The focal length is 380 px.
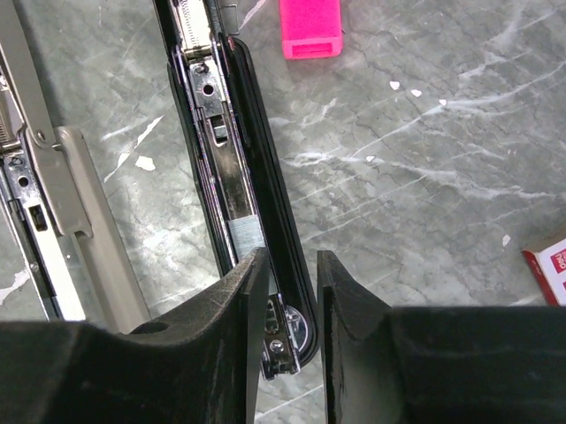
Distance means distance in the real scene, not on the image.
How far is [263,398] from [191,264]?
0.079m

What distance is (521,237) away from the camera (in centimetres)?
18.1

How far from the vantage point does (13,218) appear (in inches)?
6.34

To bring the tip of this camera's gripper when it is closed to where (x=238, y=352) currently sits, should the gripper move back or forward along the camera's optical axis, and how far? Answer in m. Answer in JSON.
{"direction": "back", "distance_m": 0.064}

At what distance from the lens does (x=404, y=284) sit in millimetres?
187

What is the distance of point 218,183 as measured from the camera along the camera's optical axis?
158mm

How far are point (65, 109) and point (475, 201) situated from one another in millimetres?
197

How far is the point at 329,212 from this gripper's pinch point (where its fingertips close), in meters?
0.042

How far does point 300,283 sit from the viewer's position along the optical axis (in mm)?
176

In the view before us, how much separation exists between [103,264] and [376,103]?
147 mm

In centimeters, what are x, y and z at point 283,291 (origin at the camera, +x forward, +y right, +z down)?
(17.1, 0.0, 3.5)

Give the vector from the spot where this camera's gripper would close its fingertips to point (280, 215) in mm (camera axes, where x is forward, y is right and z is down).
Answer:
(20, -5, -17)

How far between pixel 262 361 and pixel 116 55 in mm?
153

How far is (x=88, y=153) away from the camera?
7.23 inches

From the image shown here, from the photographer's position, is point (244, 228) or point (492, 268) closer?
point (244, 228)

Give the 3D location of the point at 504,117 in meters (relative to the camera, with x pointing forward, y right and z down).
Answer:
(0.173, 0.104, -0.045)

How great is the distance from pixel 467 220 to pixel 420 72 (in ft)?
0.242

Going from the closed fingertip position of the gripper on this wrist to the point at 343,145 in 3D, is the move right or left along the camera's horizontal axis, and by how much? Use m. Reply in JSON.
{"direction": "right", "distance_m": 0.024}

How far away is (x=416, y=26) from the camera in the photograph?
0.169 m

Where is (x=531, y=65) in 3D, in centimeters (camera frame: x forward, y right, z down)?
(16.9, 11.5, -6.8)

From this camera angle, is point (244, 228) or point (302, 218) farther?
point (302, 218)

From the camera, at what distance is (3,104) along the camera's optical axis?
0.163 m

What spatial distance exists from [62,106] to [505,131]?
0.207 meters

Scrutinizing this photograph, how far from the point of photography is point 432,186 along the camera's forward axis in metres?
0.179
